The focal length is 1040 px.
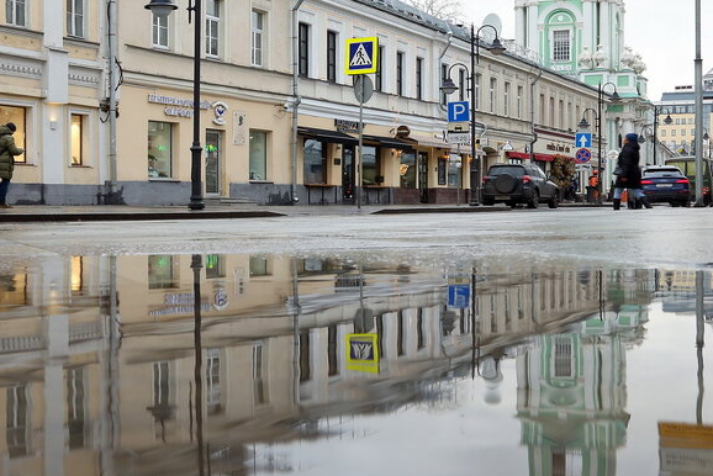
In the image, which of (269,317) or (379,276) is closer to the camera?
(269,317)

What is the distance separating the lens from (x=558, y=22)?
242 ft

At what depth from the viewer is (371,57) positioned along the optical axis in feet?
102

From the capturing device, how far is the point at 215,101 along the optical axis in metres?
31.7

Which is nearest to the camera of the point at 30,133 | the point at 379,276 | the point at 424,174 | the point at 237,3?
the point at 379,276

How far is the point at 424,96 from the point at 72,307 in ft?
144

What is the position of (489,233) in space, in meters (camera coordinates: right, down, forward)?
(1.00, -0.04, 7.99)

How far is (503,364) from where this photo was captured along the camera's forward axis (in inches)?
70.0

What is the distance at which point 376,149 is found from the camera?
41404 mm

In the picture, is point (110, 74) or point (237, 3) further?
point (237, 3)

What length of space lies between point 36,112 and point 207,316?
24499 millimetres

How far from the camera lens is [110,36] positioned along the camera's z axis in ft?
90.1

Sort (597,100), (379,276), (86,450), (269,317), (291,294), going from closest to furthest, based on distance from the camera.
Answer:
1. (86,450)
2. (269,317)
3. (291,294)
4. (379,276)
5. (597,100)

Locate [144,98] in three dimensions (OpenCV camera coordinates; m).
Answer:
(-5.93, -3.92, 28.69)

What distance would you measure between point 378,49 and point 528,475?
133ft

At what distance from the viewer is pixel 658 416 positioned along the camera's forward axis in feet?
4.29

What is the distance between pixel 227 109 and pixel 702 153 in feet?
47.2

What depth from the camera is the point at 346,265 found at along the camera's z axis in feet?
14.6

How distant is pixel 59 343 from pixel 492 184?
34032mm

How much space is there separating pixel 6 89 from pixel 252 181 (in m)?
10.4

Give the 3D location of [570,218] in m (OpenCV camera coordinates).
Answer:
(2.75, -0.26, 13.63)

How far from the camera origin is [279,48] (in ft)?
115

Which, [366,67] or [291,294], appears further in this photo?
[366,67]
